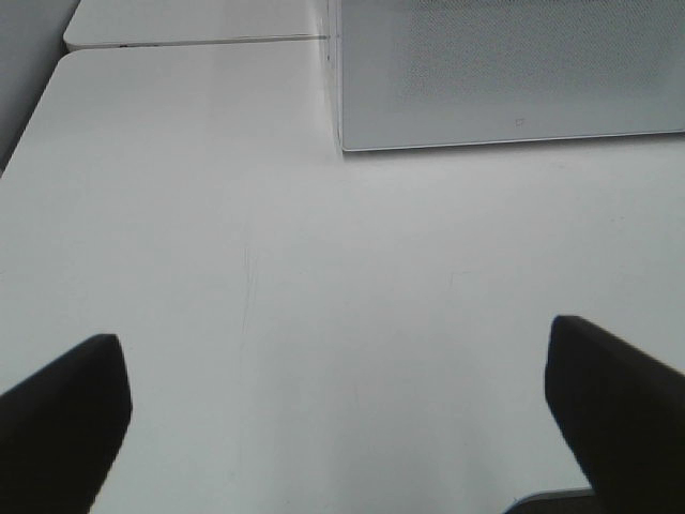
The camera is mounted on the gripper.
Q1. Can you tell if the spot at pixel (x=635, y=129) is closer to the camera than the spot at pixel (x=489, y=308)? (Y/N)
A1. N.

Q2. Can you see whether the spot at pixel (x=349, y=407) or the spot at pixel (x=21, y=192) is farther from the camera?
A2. The spot at pixel (x=21, y=192).

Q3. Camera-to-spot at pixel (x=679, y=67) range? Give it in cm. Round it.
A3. 46 centimetres.

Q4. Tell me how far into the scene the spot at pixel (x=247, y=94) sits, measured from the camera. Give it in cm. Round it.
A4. 61 centimetres.

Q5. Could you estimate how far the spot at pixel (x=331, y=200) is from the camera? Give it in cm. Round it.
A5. 50 centimetres.

